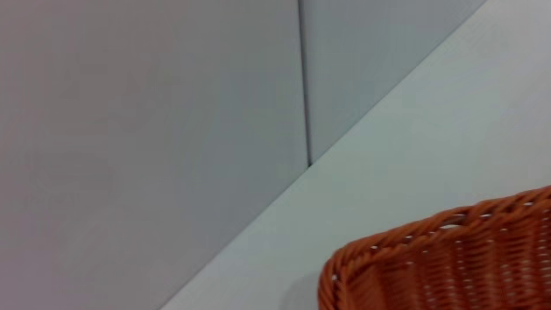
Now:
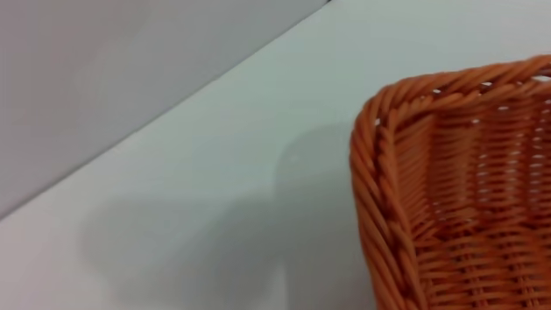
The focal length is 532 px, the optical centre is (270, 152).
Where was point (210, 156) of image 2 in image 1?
[235, 303]
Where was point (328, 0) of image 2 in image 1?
[308, 166]
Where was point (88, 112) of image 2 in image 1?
[139, 283]
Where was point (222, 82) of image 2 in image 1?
[236, 241]
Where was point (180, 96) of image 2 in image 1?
[205, 258]
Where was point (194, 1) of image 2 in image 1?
[210, 188]
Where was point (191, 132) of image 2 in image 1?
[217, 286]
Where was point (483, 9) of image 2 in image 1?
[428, 154]
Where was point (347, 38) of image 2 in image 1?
[328, 192]
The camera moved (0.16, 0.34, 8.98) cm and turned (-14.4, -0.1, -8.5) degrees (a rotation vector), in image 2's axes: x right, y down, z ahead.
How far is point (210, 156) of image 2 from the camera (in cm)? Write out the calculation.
Same point in image 1: (235, 303)
Lens distortion: small
With the camera's turn undone = (235, 303) rotated by (14.4, 0.1, 8.5) degrees = (226, 159)
Shift in x = 226 - 210 = 16 px
Pixels from centre = 226 - 270 = -44 px
Depth = (focal length * move right - pixels from centre * move ahead) / shift = (532 * 0.16 - (-44) * 8.98) / 16 = (85.12 - (-395.12)) / 16 = 480.24 / 16 = 30.0 cm
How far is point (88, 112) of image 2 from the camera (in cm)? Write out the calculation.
Same point in image 1: (139, 283)
Lens distortion: small
With the camera's turn undone = (139, 283) rotated by (14.4, 0.1, 8.5) degrees = (135, 127)
Shift in x = 135 - 88 = 47 px
Pixels from centre = 135 - 270 = -135 px
Depth = (focal length * move right - pixels from centre * move ahead) / shift = (532 * 0.16 - (-135) * 8.98) / 47 = (85.12 - (-1212.3)) / 47 = 1297.42 / 47 = 27.6 cm
